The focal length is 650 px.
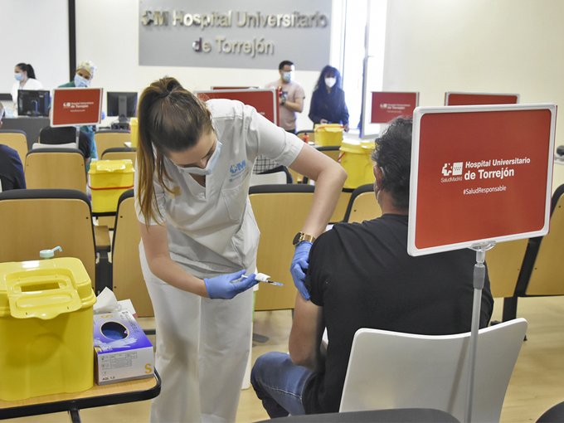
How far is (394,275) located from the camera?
1346 mm

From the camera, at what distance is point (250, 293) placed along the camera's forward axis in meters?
2.09

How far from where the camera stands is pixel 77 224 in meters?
2.51

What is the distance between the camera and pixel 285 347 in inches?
123

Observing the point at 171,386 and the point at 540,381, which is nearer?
the point at 171,386

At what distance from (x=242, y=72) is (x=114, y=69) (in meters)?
2.00

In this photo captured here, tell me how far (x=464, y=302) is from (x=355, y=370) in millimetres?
289

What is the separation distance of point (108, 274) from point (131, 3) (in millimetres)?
8169

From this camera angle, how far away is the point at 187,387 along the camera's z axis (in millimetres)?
2049

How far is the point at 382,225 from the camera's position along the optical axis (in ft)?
4.63

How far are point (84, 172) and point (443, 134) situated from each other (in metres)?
3.34

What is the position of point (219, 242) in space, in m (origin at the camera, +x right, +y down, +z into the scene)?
(-0.19, 0.09, 1.96)

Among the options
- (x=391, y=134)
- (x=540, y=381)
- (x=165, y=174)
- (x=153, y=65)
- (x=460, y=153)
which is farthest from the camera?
(x=153, y=65)

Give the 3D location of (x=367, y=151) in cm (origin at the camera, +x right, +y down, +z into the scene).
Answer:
(52, -37, 395)

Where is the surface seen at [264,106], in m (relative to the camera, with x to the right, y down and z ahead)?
(-0.10, -0.60, 3.69)

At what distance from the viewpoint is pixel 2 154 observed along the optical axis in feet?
10.4

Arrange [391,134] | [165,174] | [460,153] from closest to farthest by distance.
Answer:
[460,153], [391,134], [165,174]

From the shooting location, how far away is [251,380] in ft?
6.30

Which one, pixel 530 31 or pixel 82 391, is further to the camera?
pixel 530 31

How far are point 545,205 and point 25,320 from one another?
43.9 inches

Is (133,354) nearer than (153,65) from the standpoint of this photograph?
Yes

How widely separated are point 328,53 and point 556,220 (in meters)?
8.21

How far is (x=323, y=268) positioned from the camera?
1.38 m
